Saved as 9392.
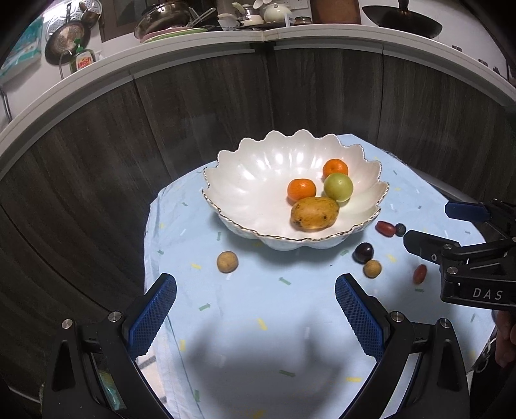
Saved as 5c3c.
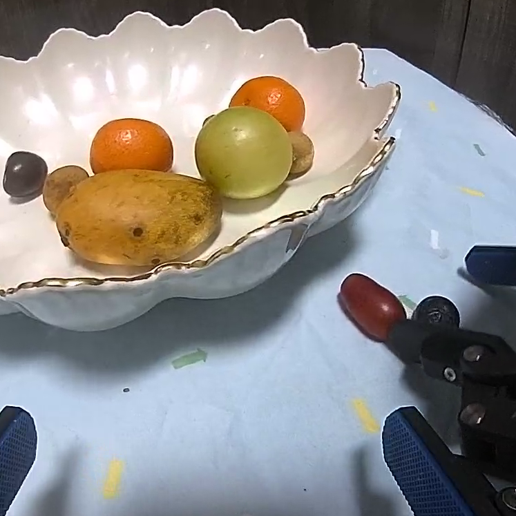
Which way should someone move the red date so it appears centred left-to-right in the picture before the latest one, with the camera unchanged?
left

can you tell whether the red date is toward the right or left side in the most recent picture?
right

